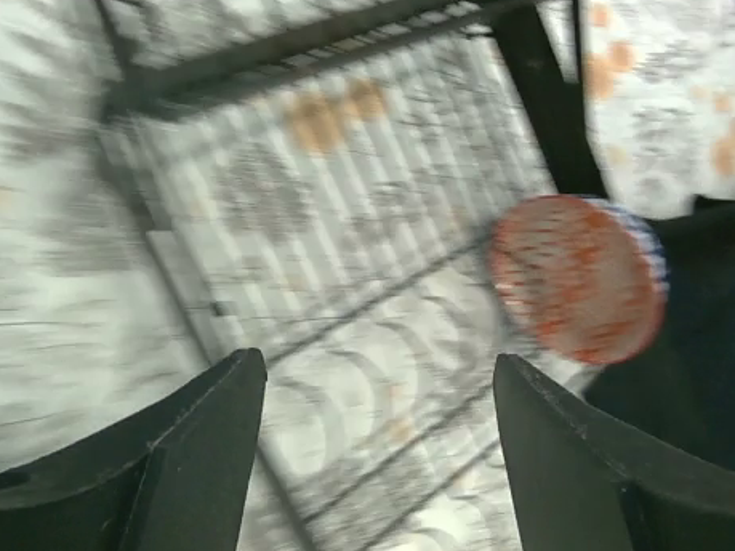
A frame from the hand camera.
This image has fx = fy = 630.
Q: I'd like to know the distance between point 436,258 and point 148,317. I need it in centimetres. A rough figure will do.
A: 19
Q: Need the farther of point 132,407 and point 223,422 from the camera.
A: point 132,407
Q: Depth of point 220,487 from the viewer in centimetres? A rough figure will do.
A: 11
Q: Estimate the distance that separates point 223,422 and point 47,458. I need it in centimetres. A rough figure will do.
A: 3
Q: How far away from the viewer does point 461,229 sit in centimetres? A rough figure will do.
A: 44
